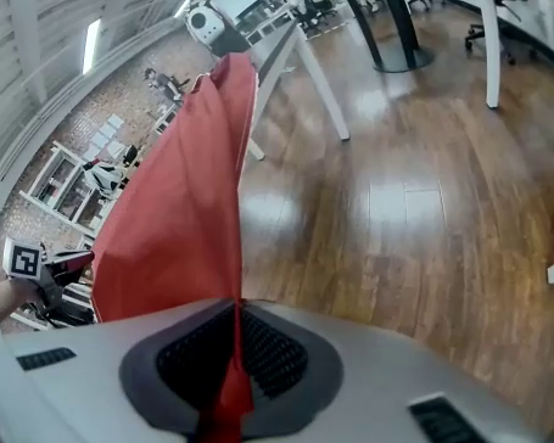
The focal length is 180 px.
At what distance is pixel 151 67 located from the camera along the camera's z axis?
9.614 feet

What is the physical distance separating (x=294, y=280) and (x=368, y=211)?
47.9 centimetres

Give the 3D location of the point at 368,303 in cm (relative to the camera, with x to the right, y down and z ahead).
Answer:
(36.5, 32.0, 68.8)

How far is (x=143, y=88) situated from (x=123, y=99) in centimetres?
59.3

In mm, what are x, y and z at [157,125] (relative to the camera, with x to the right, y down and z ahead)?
(-2509, -2084, 3102)

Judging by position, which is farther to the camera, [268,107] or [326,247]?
[268,107]

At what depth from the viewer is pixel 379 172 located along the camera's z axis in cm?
90.8

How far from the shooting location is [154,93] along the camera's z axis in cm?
311.4

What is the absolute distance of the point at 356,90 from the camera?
50.50 inches

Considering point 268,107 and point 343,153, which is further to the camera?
point 268,107

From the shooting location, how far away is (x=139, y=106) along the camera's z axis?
2896 millimetres

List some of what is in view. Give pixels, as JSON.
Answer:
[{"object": "tablecloth", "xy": [180, 226]}]

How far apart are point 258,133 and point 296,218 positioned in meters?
1.19

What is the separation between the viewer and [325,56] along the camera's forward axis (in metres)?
1.91

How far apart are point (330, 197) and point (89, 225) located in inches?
142.04

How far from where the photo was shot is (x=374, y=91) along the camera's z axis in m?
1.17

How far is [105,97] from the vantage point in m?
2.24

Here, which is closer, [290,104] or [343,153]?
[343,153]
